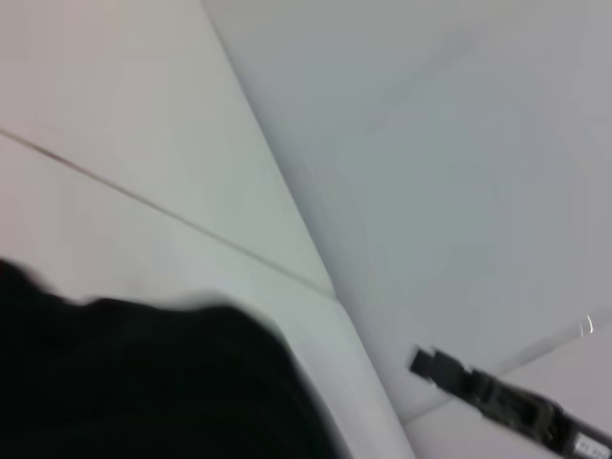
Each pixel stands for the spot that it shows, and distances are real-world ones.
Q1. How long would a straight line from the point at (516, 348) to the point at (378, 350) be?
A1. ~163 mm

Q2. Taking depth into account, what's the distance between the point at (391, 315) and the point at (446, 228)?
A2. ~129 mm

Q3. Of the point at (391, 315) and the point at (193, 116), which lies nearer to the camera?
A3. the point at (193, 116)

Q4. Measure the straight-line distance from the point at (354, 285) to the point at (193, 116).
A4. ~306 mm

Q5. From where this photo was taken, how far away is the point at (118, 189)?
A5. ~402 mm

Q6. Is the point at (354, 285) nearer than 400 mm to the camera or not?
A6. no

